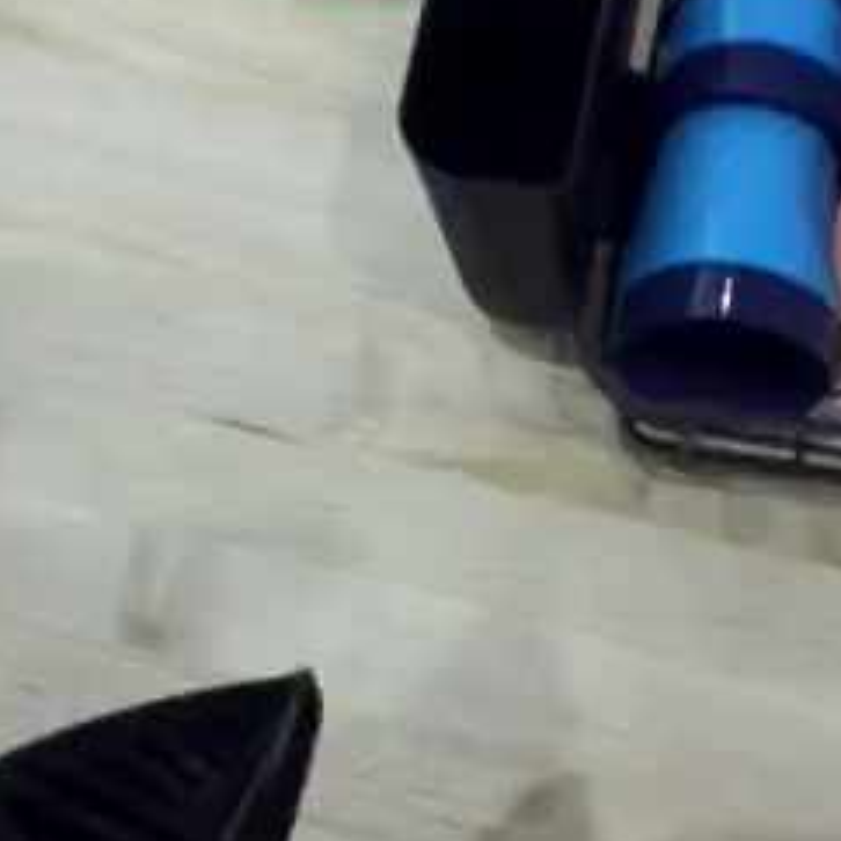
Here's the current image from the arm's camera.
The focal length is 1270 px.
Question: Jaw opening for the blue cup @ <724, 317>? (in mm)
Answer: 67 mm

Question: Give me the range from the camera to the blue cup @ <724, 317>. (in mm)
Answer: 389 mm

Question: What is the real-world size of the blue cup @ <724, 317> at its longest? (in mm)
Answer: 98 mm

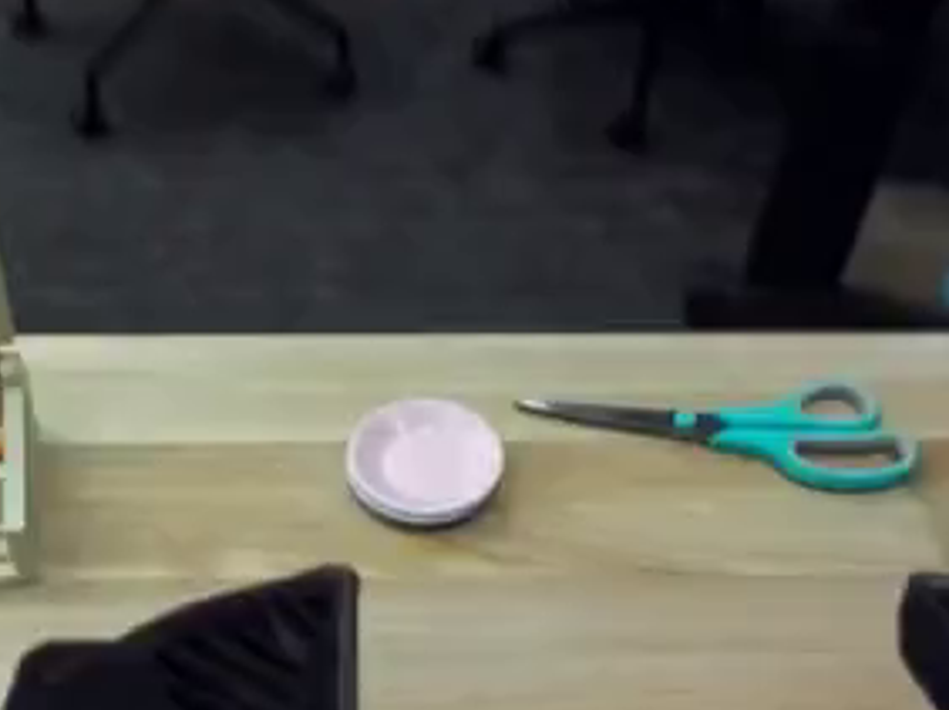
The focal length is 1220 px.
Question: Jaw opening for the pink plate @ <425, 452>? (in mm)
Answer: 80 mm

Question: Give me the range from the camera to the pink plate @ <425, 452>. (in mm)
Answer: 645 mm

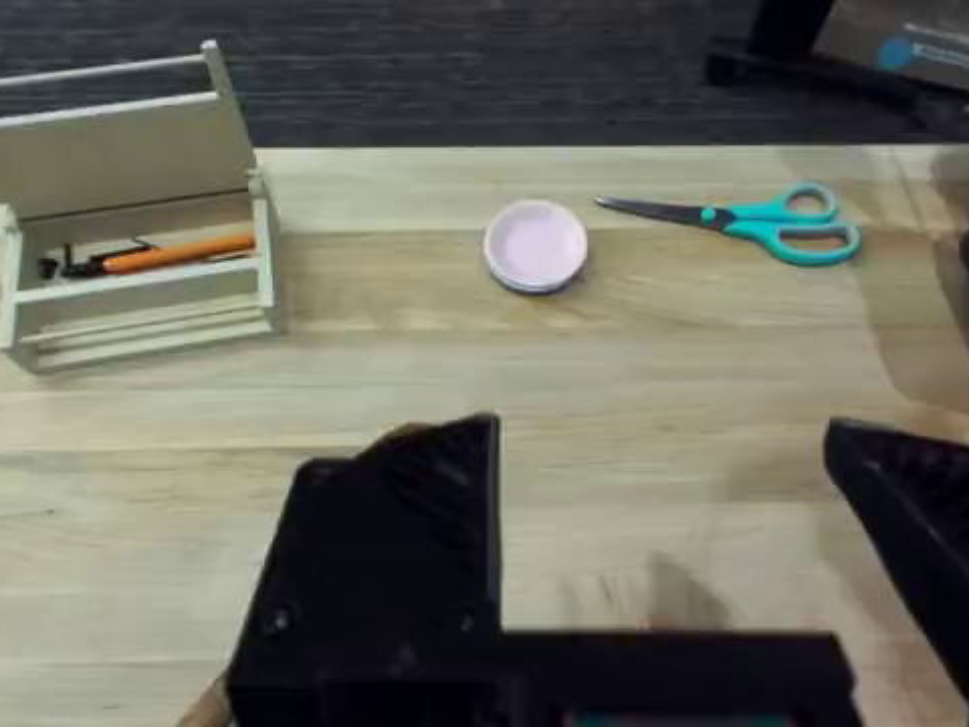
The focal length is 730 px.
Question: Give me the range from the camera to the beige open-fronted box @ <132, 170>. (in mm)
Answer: 529 mm

